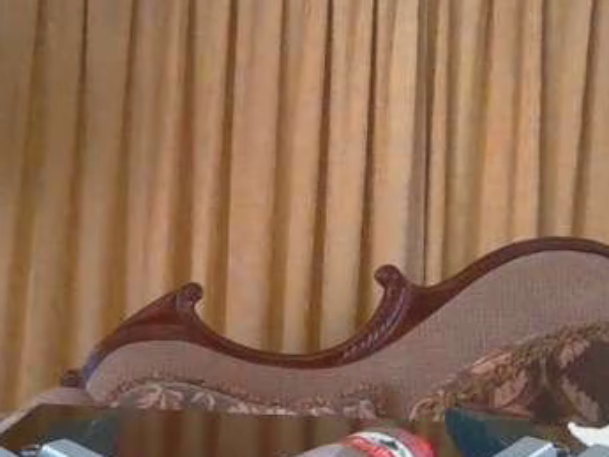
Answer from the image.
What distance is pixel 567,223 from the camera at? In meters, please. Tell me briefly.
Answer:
It's about 2.62 m away.
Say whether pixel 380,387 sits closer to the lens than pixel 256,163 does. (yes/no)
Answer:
yes
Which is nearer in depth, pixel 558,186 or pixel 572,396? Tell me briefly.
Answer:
It looks like pixel 572,396 is nearer.
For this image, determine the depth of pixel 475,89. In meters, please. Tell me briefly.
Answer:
Approximately 2.65 m.
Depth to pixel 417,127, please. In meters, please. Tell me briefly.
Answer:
Pixel 417,127 sits about 2.57 m away.
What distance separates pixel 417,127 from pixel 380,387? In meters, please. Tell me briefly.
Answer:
Looks like 1.06 m.
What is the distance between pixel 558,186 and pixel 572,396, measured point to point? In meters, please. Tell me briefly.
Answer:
Estimated: 1.14 m.
